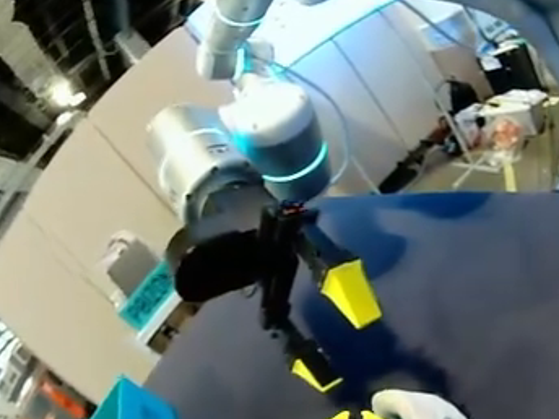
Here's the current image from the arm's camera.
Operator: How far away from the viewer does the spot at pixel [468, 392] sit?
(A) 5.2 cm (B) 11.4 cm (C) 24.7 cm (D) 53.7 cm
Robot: (C) 24.7 cm
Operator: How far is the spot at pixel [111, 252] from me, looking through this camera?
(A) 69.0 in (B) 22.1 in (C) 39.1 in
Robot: (A) 69.0 in
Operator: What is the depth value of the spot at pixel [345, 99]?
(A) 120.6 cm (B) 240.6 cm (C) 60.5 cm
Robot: (B) 240.6 cm
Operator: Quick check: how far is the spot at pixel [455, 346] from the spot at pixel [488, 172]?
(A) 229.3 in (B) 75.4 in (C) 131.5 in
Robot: (B) 75.4 in
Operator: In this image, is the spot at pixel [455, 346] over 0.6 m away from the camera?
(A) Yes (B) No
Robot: (B) No
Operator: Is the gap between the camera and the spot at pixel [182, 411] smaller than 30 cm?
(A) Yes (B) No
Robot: (B) No
